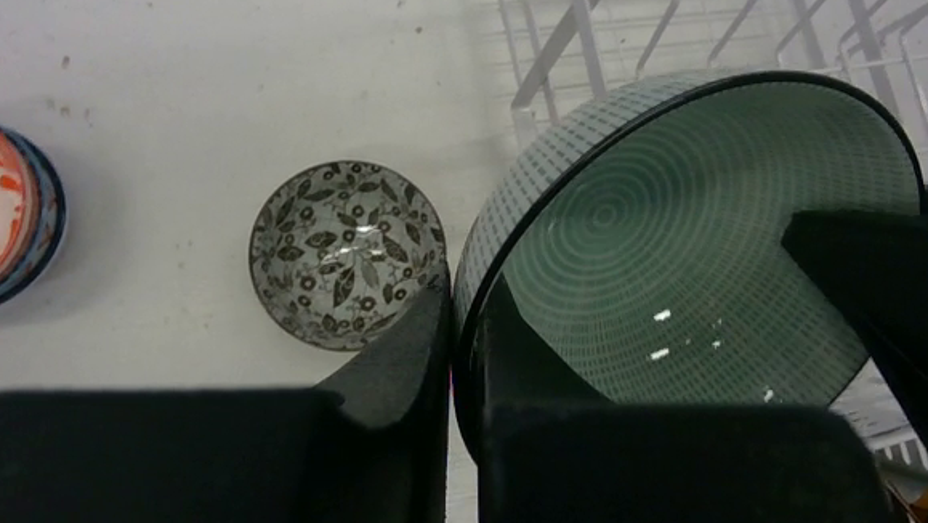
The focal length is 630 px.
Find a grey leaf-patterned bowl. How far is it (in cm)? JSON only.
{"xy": [346, 244], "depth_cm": 43.0}
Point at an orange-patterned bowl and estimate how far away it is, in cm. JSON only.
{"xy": [7, 191], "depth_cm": 38.2}
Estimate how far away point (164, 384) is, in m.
0.420
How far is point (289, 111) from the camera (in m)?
0.472
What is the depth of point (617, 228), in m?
0.170
